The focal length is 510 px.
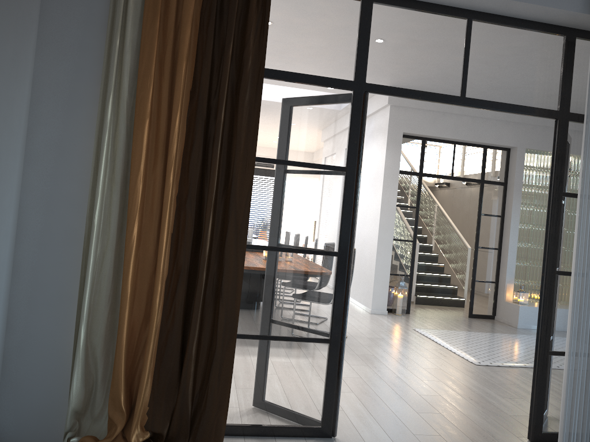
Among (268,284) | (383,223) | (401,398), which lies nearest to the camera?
(268,284)

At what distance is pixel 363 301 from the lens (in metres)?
7.85

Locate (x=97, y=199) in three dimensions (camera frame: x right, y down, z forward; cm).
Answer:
(-97, -4, 251)

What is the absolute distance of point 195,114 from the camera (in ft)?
8.62

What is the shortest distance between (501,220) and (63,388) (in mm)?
7027

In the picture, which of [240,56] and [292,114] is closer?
[240,56]

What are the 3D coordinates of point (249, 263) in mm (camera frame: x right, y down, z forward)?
(-267, 329, 2982)

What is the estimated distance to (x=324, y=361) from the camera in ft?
10.0

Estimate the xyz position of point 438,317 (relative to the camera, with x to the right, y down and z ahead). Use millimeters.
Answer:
(2168, 1657, 7703)

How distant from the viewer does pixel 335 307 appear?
10.0 feet

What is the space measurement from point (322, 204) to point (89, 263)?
1331mm

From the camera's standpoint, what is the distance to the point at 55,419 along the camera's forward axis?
259 cm

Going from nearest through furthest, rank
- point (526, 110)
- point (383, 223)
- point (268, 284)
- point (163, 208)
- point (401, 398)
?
point (163, 208) → point (268, 284) → point (526, 110) → point (401, 398) → point (383, 223)

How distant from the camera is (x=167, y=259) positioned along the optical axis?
2606 mm

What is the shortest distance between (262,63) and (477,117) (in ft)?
19.5

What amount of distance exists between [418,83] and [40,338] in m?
2.57

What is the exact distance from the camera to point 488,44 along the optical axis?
325cm

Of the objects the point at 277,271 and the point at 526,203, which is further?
the point at 526,203

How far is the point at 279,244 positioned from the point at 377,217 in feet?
15.6

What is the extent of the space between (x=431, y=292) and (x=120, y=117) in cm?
764

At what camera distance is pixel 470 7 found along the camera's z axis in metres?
3.19

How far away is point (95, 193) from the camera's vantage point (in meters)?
2.51

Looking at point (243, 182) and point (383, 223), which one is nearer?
point (243, 182)
